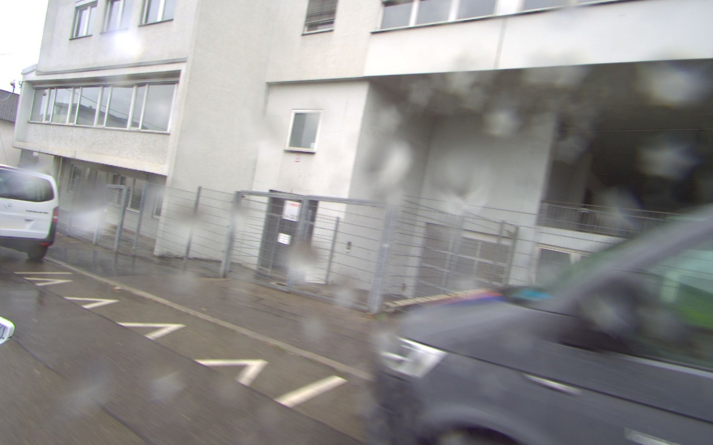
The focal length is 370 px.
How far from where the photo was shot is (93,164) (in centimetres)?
1629

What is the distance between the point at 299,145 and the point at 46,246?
25.6ft

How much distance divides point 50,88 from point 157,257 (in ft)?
46.0

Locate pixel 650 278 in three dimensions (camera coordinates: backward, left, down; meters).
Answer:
(-1.45, -1.15, 0.18)

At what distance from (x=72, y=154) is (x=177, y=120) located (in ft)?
25.3

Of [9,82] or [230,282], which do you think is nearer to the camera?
[230,282]

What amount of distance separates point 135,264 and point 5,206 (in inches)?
156

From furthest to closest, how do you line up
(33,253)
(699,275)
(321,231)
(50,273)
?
1. (321,231)
2. (33,253)
3. (50,273)
4. (699,275)

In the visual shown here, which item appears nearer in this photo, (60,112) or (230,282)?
(230,282)

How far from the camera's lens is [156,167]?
13.0 m

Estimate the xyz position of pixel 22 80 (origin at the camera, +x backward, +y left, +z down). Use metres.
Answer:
(-20.16, 18.45, -8.08)

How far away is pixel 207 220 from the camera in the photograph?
1335 centimetres

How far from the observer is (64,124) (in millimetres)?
21013

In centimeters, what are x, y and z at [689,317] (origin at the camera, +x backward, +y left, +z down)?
(-135, -122, 30)

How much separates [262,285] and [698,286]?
795cm

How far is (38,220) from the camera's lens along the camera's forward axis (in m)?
7.77

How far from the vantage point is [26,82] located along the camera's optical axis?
20.1m

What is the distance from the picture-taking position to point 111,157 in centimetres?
1541

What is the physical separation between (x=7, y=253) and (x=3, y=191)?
133 cm

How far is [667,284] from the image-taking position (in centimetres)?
136

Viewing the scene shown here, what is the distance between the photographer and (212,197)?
13383mm

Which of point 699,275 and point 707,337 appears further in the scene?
point 707,337

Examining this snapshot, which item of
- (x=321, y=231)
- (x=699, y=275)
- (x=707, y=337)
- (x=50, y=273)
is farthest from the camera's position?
(x=321, y=231)
